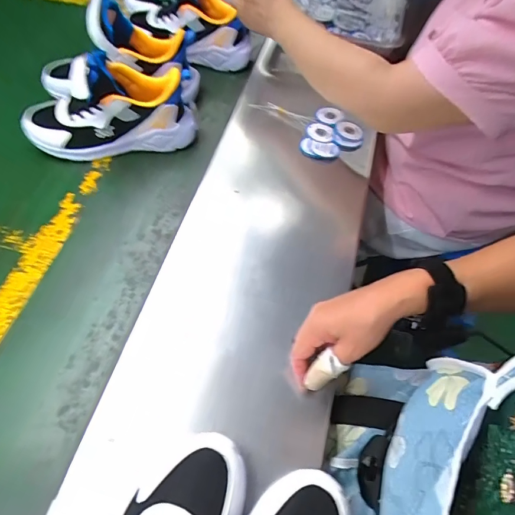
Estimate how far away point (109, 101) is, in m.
0.513
